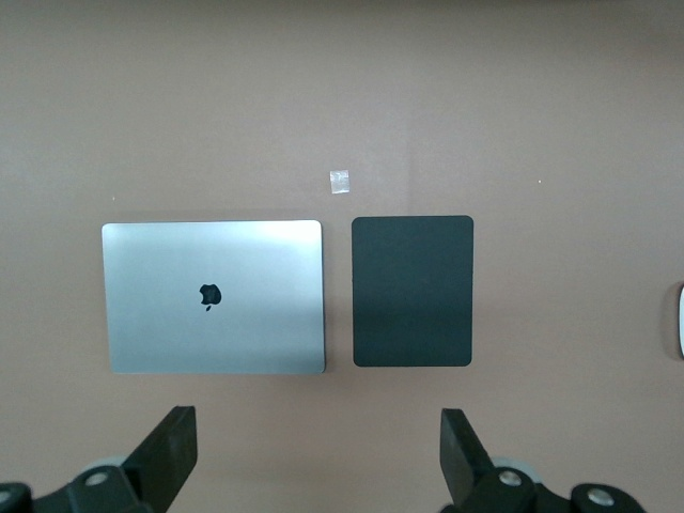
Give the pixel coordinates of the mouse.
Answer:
(682, 322)

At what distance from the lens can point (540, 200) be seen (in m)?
0.55

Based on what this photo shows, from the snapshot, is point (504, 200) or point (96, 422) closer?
point (504, 200)

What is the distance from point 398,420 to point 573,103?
1.603 ft

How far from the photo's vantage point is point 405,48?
0.54 metres

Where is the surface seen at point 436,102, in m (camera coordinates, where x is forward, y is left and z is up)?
(0.543, -0.120, 0.209)

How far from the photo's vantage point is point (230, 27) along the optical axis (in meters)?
0.55

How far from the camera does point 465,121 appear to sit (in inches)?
21.42

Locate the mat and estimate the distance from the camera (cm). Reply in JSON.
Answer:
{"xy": [413, 291], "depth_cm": 56.6}

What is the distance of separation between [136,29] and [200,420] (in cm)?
54.7

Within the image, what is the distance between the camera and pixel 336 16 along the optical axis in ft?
1.77

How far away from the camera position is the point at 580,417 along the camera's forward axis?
0.57 m

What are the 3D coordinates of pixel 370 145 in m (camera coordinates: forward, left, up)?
(0.552, -0.033, 0.154)

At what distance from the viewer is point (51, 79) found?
56.0 cm

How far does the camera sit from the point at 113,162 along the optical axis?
0.57 m

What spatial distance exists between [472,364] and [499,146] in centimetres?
29.7

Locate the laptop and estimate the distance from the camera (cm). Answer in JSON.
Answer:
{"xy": [213, 297], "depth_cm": 56.7}

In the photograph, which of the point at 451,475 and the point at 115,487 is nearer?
the point at 115,487

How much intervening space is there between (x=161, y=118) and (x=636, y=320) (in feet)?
2.30
